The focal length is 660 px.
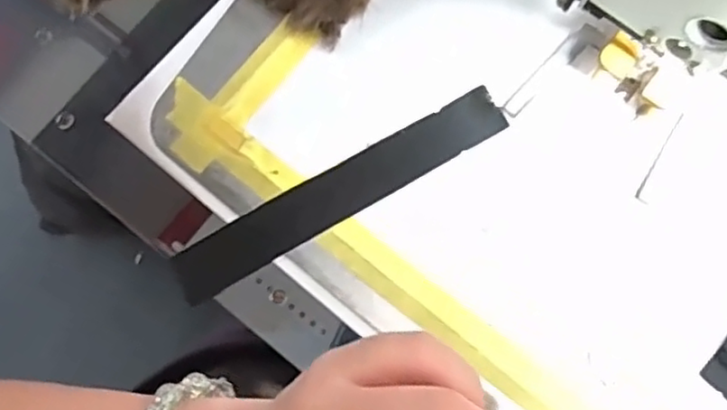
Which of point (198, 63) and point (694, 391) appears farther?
point (198, 63)

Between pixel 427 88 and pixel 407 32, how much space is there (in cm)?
3.6

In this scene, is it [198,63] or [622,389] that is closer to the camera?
[622,389]

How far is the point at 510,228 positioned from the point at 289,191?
0.407ft

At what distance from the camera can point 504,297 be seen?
0.355 metres

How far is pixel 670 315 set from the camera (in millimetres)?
356

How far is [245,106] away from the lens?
1.245ft

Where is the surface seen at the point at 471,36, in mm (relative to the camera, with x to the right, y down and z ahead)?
(64, -99, 389)

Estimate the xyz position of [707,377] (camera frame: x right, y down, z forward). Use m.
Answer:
(0.182, 0.091, 0.348)

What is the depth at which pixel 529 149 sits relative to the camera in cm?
37.4

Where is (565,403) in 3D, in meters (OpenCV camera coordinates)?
(0.105, 0.103, 0.342)

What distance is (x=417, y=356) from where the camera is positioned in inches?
6.61

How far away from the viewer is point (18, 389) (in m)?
0.282

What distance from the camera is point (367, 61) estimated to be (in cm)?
38.4

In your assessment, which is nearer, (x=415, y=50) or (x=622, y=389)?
(x=622, y=389)

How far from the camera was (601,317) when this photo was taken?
356 millimetres

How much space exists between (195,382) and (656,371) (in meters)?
0.242

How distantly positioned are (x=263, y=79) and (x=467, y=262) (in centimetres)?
15.7

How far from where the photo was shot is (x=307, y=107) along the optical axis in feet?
1.248

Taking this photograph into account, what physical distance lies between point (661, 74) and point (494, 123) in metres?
0.094

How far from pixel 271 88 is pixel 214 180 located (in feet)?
0.208
